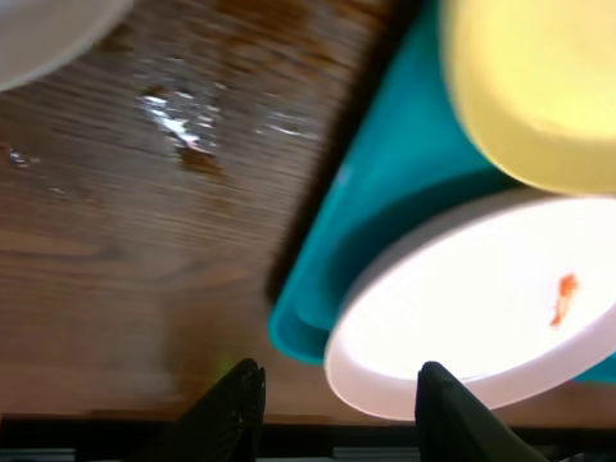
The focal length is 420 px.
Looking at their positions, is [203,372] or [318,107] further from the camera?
[203,372]

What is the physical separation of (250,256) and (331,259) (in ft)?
0.124

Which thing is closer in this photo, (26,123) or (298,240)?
(26,123)

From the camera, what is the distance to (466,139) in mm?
154

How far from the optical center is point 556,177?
0.484ft

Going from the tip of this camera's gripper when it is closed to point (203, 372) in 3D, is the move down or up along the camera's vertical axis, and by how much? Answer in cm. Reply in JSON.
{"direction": "down", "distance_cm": 5.7}

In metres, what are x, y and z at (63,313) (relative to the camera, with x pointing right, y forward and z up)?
(-0.122, 0.217, -0.041)

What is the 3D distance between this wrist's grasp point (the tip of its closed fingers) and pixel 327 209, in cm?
8.1

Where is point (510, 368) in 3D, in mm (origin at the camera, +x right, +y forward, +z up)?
(142, 280, -97)

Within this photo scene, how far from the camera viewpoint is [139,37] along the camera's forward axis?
12.4 cm

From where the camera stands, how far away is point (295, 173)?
0.532ft

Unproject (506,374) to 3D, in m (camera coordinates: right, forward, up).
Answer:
(0.139, 0.281, -0.101)

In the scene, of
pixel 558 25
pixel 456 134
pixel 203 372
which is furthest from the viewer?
pixel 203 372

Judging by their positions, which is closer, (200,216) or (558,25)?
(558,25)

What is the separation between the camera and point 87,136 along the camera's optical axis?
5.76 inches

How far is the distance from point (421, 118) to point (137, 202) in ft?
0.370

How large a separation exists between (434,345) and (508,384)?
0.069 metres

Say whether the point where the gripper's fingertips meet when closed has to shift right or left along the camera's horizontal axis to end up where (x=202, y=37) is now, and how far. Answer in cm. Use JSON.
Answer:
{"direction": "left", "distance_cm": 3.7}

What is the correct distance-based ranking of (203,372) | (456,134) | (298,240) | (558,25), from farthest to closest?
(203,372)
(298,240)
(456,134)
(558,25)

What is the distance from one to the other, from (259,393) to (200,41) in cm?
10.0

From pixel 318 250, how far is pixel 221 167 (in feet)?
0.189

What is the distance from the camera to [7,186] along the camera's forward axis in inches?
6.26

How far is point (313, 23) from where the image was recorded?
12.3 centimetres

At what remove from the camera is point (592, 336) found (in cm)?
24.7

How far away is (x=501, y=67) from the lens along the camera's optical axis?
12.8cm

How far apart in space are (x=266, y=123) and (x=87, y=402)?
24.8 cm

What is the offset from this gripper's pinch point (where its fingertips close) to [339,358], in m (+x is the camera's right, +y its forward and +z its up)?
(0.010, 0.126, -0.034)
